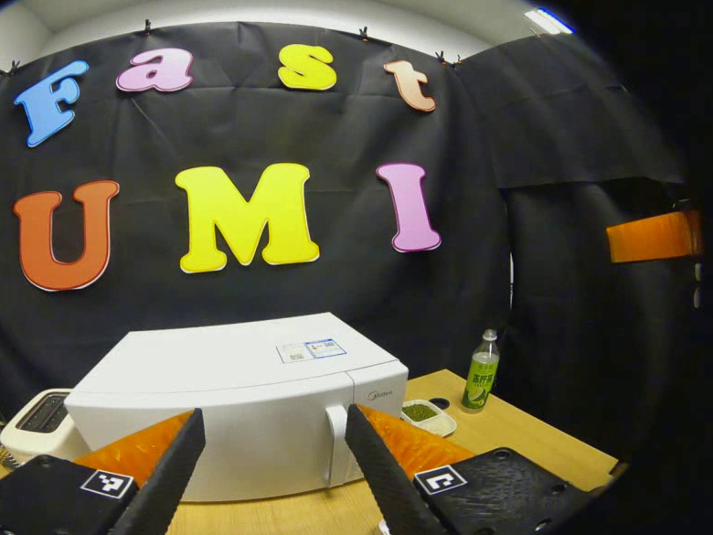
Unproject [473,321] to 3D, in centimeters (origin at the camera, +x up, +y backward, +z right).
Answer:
(-18.7, -89.6, 39.2)

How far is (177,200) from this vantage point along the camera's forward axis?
560 mm

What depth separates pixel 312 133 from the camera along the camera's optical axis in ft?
2.365

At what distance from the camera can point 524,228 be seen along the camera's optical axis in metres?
0.850

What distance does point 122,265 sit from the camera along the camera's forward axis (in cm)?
49.2

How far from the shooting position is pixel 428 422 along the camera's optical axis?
19.54 inches

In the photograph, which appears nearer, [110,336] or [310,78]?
[110,336]

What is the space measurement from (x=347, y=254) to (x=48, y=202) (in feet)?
2.572

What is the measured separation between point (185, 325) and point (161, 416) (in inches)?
16.96

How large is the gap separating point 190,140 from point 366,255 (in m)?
0.562

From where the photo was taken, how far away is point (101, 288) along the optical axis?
0.461 metres

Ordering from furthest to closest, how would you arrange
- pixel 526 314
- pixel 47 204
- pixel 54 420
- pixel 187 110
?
pixel 526 314, pixel 187 110, pixel 47 204, pixel 54 420

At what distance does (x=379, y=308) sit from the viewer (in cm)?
78.2

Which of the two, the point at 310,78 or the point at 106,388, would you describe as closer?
the point at 106,388

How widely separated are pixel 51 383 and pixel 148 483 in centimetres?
76.5

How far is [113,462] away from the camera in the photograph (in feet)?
0.179

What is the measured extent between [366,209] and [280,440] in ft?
2.158

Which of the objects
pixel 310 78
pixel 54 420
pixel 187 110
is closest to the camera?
pixel 54 420

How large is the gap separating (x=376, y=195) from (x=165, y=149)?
0.562 m

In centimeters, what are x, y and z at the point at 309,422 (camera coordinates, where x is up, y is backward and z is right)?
(-18.3, -26.4, -4.0)

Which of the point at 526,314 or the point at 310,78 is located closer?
the point at 310,78

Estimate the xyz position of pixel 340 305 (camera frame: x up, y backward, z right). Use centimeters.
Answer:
(-11.1, -74.3, -3.9)

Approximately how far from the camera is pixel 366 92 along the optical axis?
2.596 ft
